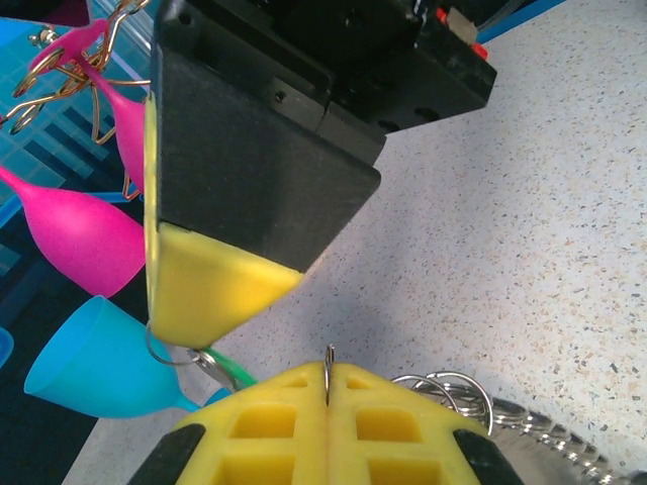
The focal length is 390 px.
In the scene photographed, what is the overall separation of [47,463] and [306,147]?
0.608 meters

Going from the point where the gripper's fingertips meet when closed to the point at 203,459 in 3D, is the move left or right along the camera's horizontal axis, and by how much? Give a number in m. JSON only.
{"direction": "left", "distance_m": 0.019}

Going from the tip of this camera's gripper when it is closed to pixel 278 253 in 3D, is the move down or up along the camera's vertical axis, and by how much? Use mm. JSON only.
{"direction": "up", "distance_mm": 32}

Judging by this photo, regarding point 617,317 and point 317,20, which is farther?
point 617,317

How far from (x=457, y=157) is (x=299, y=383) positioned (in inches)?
15.23

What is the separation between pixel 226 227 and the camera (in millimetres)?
86

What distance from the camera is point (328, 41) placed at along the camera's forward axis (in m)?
0.089

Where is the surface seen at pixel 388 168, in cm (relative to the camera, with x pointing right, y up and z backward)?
(8.1, 9.2, -49.2)

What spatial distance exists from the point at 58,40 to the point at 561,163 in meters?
0.404

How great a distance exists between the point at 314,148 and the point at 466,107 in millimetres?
36

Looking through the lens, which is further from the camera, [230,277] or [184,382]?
[184,382]

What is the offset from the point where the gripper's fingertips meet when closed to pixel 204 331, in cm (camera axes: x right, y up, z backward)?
(-3.2, 1.1, -0.9)

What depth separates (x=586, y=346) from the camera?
0.230m

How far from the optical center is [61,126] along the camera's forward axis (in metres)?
0.599

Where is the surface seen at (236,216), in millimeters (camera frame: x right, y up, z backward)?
(-19, 6, -87)

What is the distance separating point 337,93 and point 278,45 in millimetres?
19

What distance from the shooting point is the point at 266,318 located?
45.0 centimetres

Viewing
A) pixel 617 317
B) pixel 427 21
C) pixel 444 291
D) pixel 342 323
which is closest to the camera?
pixel 427 21

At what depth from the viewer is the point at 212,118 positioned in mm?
82

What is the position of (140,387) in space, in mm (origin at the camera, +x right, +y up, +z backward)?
(-144, -114, -306)

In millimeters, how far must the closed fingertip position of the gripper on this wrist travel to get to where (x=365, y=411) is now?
22

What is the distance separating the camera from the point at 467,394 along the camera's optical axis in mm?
250

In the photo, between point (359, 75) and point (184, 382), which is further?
point (184, 382)

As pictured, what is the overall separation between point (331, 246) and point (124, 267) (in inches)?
8.58

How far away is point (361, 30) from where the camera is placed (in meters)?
0.082

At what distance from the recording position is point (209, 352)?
0.109 metres

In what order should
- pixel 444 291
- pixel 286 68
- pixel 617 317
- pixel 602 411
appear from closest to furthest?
pixel 286 68 < pixel 602 411 < pixel 617 317 < pixel 444 291
